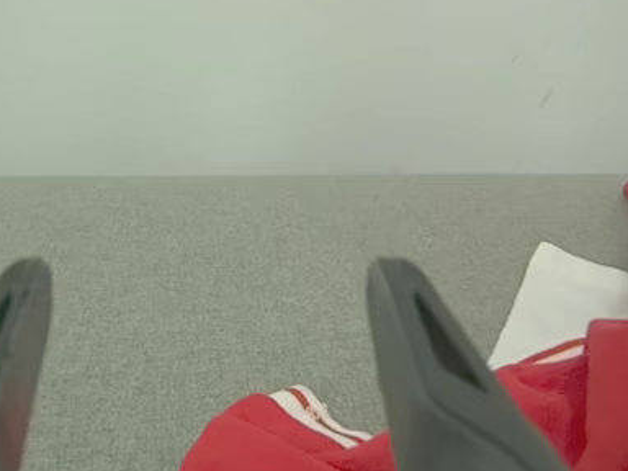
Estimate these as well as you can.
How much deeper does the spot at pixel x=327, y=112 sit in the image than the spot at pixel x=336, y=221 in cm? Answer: ~22.6 centimetres.
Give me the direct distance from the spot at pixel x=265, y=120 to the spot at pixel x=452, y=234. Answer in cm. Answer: ~26.8 centimetres.
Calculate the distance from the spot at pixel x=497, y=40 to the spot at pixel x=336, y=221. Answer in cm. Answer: ~29.6 centimetres.
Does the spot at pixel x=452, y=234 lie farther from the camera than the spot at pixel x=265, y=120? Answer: No.
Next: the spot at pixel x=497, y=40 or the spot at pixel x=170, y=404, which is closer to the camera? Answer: The spot at pixel x=170, y=404.
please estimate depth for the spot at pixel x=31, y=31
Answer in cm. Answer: ~59.0 centimetres.
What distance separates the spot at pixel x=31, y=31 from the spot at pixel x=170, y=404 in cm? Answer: ~40.5 centimetres.
